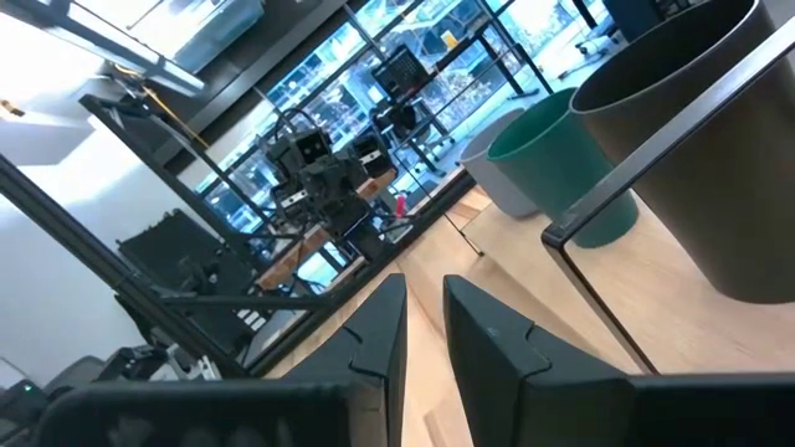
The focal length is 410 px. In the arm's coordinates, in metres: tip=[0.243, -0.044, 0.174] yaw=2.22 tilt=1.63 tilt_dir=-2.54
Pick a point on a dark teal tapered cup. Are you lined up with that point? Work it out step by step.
Dark teal tapered cup: pixel (544, 150)
Where the gripper would land if lowered vertically: below the image
Gap right in the image ≈ 0.081 m
Gap up in the image ≈ 0.177 m
Image right, in the arm's axes = (cos(yaw), sin(yaw)) = (cos(2.22), sin(2.22)) = (-0.605, 0.797)
Image up, in the arm's axes = (-sin(yaw), cos(yaw)) = (-0.797, -0.605)
Move = gap right * image right + gap up * image up = 0.081 * (-0.605, 0.797) + 0.177 * (-0.797, -0.605) = (-0.190, -0.043) m
New position = tip + move = (0.243, -0.044) + (-0.190, -0.043) = (0.053, -0.087) m
Length of the move = sqrt((-0.190)^2 + (-0.043)^2) = 0.195 m
Lined up (within 0.02 m)? 0.195 >= 0.02, so no
